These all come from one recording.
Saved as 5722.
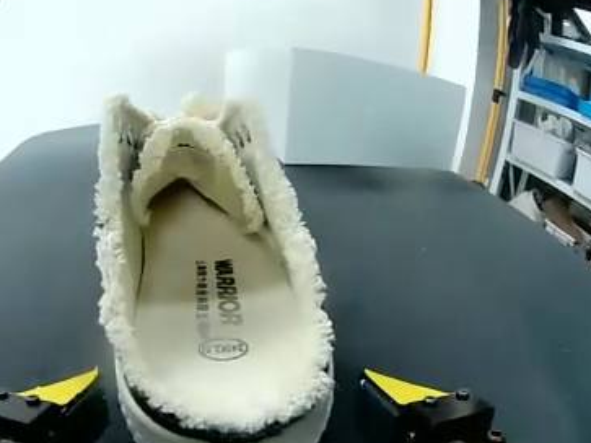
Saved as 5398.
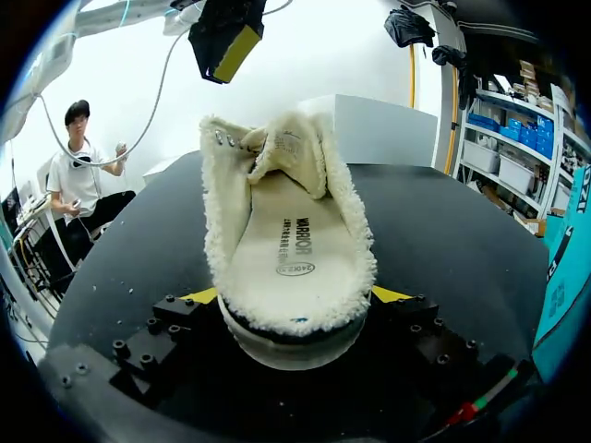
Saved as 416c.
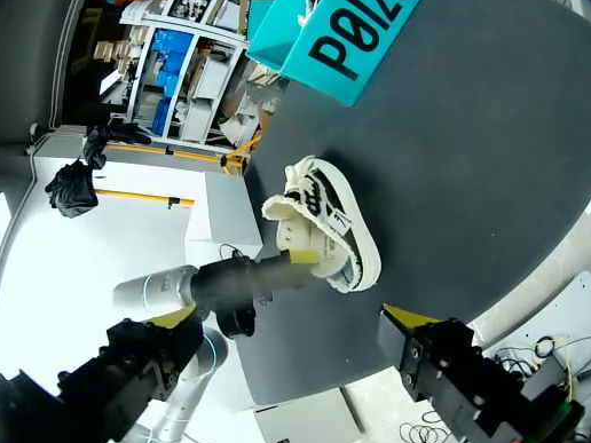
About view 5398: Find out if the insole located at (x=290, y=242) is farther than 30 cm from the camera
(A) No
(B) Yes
(A)

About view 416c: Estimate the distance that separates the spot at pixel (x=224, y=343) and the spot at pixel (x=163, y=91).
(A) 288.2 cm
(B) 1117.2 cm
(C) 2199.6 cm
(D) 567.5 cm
(A)

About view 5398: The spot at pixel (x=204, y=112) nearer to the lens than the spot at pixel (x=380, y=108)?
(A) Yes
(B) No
(B)

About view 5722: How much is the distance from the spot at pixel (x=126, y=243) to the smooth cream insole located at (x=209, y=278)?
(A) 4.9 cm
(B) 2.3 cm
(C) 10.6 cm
(A)

